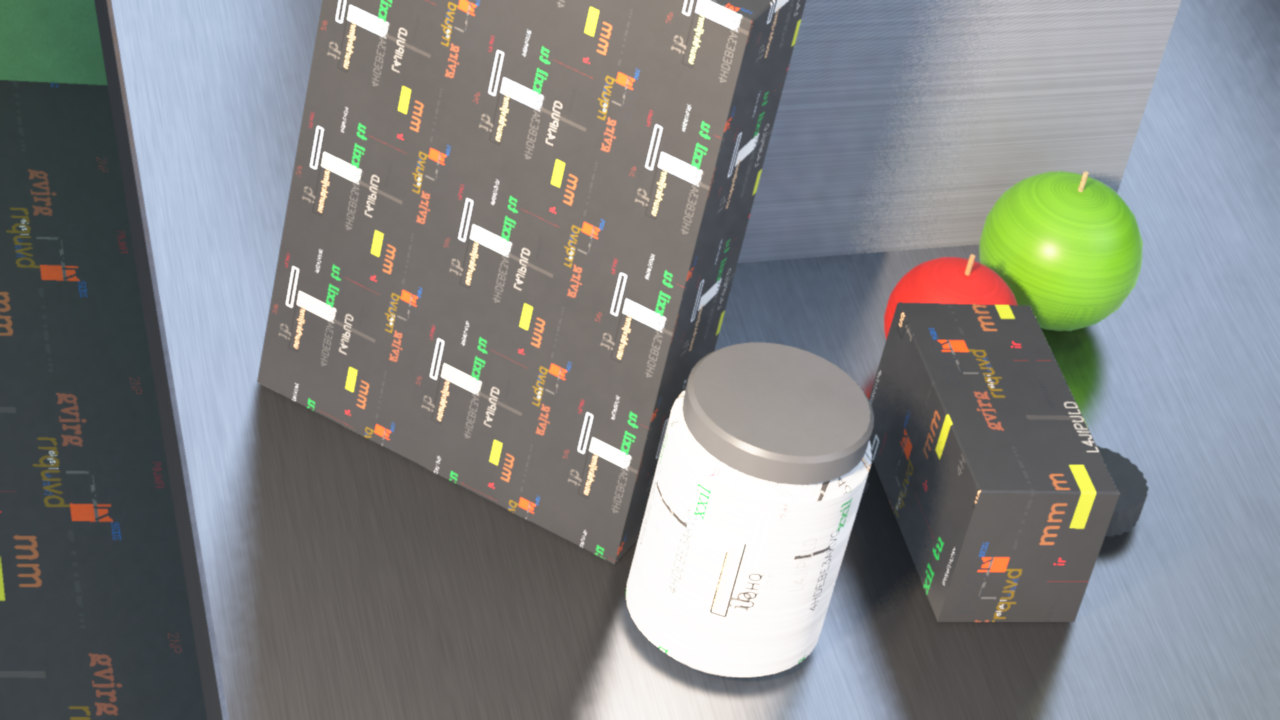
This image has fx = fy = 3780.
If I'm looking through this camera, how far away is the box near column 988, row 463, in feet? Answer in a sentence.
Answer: From the viewpoint of this photo, the box near column 988, row 463 is 5.3 feet away.
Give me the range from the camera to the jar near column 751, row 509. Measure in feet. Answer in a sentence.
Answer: The distance between the lens and the jar near column 751, row 509 is 5.0 feet.
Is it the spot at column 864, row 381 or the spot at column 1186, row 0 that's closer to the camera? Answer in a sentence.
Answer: Looking at the spot at column 864, row 381 and the spot at column 1186, row 0, what sits nearer the lens is the spot at column 864, row 381.
